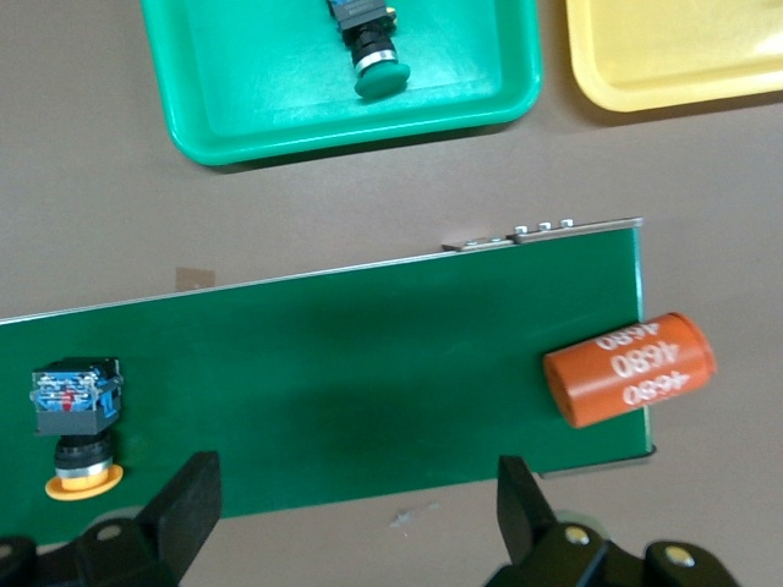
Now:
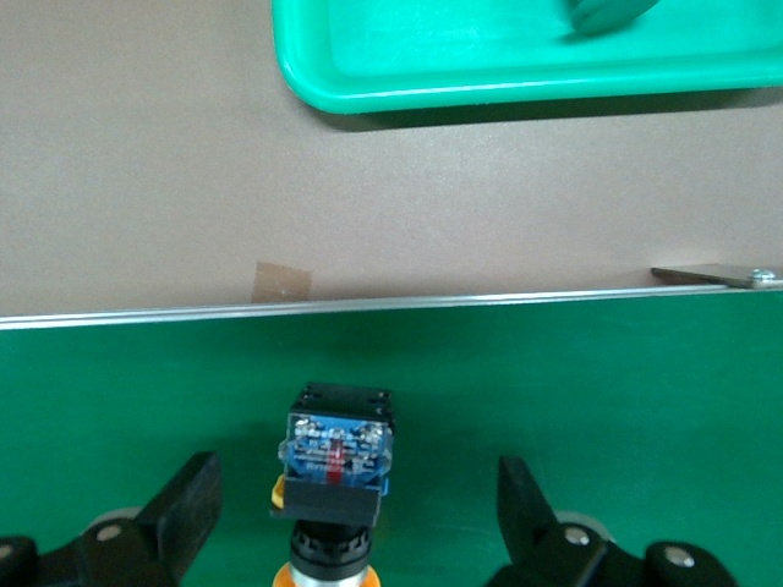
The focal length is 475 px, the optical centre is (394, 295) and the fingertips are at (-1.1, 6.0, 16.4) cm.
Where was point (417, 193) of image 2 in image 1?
[279, 211]
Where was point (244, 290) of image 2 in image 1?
[169, 287]
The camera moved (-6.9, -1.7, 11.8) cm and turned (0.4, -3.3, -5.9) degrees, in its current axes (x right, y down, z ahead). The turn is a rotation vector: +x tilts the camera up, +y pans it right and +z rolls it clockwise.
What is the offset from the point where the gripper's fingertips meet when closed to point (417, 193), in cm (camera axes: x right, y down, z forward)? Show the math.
Match in image 1: (279, 211)
Lens distortion: small
Without the rotation = (279, 211) rotated by (-0.4, 3.3, 5.9) degrees = (317, 206)
Disparity in x = 317 - 417 = -100 px
Pixels from centre = 317 - 394 = -77 px
Depth = (focal length * move right - pixels from centre * move ahead) / disparity = (475 * (-6.9) - (-77) * 11.8) / (-100) = (-3277.5 - (-908.6)) / (-100) = -2368.9 / (-100) = 23.7 cm
Right of the camera = (x - centre x) * depth / focal length = (417 - 394) * 23.7 / 475 = 1.1 cm
Down from the camera = (y - centre y) * depth / focal length = (193 - 295) * 23.7 / 475 = -5.1 cm
Offset = (right, down, depth) - fingertips = (1.1, -5.1, 23.7) - (-1.1, 6.0, 16.4) = (2.2, -11.1, 7.3) cm
If I closed now, would that point be between the fingertips? no
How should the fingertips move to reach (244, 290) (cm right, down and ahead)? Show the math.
Match in image 1: (169, 287)
Lens distortion: small
Without the rotation = (169, 287) rotated by (-0.4, 3.3, 5.9) degrees = (203, 269)
Disparity in x = 203 - 244 = -41 px
Pixels from centre = 203 - 394 = -191 px
Depth = (focal length * move right - pixels from centre * move ahead) / disparity = (475 * (-6.9) - (-191) * 11.8) / (-41) = (-3277.5 - (-2253.8)) / (-41) = -1023.7 / (-41) = 25.0 cm
Right of the camera = (x - centre x) * depth / focal length = (244 - 394) * 25.0 / 475 = -7.9 cm
Down from the camera = (y - centre y) * depth / focal length = (290 - 295) * 25.0 / 475 = -0.3 cm
Offset = (right, down, depth) - fingertips = (-7.9, -0.3, 25.0) - (-1.1, 6.0, 16.4) = (-6.8, -6.3, 8.6) cm
If I closed now, would that point be between the fingertips? no
